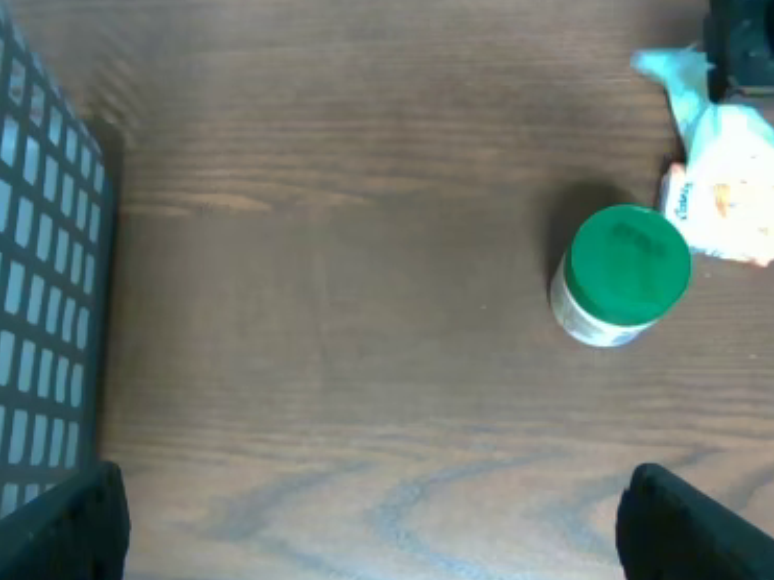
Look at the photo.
Say whether the green-lidded jar is less than 14 cm from the pincer tips. Yes or no?

No.

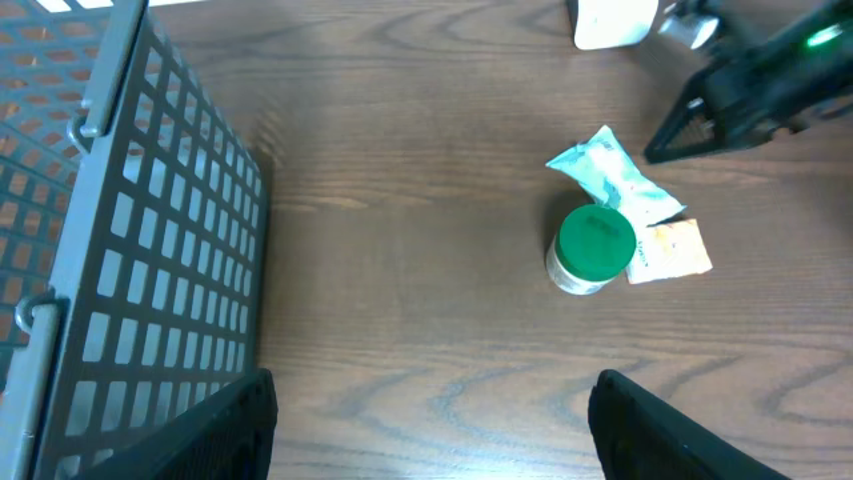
Say whether the green-lidded jar is less than 20 cm from the pincer tips. Yes or no?

No.

